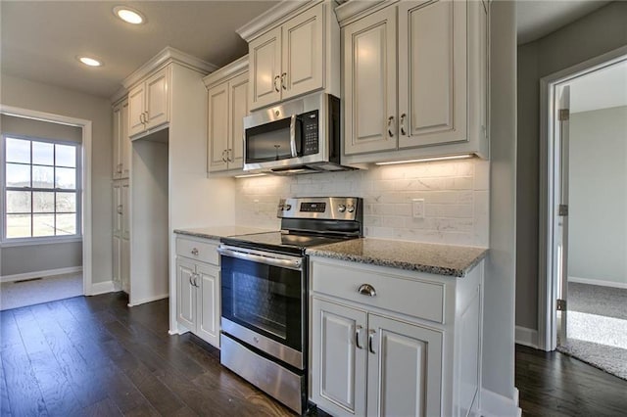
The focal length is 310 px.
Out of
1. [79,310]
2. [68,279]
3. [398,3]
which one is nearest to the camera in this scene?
[398,3]

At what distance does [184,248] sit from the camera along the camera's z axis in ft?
8.49

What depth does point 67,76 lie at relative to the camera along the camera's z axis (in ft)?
10.7

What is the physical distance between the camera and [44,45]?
260 centimetres

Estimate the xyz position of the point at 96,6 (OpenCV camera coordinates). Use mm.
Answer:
(-1462, -1363, 2064)

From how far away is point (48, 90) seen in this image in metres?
3.47

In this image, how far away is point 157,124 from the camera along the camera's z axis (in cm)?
282

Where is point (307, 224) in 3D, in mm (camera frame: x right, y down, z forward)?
(-48, 123, 2328)

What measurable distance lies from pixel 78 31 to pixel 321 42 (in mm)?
1980

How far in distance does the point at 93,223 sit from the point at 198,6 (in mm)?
3082

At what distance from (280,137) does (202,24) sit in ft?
3.56

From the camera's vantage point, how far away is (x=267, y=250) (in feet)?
5.93

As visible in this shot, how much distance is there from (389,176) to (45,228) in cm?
549

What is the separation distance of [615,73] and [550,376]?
9.62 ft

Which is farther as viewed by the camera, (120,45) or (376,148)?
(120,45)

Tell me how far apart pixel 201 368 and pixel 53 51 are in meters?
2.98

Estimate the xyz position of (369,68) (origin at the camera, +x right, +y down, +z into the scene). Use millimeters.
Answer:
(324, -808, 1761)

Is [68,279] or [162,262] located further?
[68,279]

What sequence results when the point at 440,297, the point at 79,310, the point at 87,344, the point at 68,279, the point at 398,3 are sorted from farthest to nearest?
the point at 68,279, the point at 79,310, the point at 87,344, the point at 398,3, the point at 440,297

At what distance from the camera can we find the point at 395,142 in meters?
1.67

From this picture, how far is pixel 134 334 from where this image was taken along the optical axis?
2686 mm

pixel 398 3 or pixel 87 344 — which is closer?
pixel 398 3

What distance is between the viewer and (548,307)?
238cm
